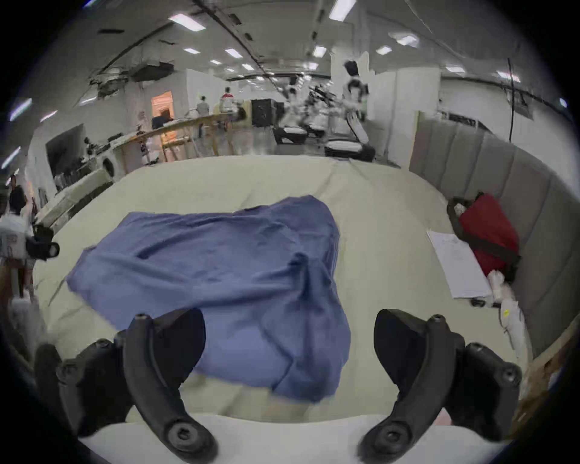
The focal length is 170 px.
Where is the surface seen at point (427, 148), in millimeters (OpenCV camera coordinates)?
(691, -419, 608)

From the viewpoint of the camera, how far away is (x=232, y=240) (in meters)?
0.317

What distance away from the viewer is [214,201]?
46.2 cm

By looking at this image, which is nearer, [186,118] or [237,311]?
[237,311]

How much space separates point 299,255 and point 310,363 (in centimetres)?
16.5

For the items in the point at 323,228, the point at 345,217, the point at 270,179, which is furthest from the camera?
the point at 270,179

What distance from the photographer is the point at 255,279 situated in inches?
9.78

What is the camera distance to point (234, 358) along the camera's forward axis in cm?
15.9

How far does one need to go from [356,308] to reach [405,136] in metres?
2.951

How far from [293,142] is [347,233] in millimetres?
3464

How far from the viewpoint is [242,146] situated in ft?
11.222

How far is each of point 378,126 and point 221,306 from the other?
368.8 cm

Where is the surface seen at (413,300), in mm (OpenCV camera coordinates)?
(207, 115, 225)

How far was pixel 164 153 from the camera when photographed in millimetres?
2353

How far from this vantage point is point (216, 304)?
8.47 inches

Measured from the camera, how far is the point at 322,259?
0.278 meters

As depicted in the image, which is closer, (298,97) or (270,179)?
(270,179)

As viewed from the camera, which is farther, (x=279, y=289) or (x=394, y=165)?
(x=394, y=165)

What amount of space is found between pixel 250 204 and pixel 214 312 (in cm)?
30.5

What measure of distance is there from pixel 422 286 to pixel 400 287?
52mm

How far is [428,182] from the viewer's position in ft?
2.109

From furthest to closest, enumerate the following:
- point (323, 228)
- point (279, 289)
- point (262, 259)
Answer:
point (323, 228) > point (262, 259) > point (279, 289)

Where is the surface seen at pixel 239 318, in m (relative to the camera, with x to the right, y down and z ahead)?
(-0.067, 0.115, 0.202)
